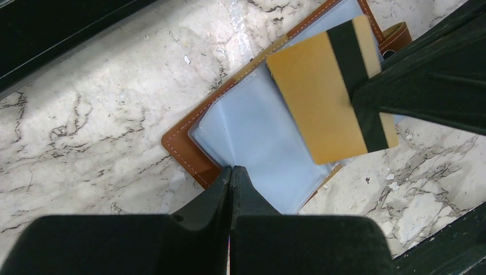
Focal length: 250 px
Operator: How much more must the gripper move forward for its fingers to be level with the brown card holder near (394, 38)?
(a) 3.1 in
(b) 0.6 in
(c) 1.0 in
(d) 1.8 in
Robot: (a)
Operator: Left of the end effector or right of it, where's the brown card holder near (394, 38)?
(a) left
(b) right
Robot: (b)
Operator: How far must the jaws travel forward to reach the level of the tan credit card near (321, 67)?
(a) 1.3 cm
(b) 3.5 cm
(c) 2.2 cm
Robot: (b)
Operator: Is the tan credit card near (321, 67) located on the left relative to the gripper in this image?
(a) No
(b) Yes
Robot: (a)
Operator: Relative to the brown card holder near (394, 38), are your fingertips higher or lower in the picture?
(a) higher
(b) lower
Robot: (b)
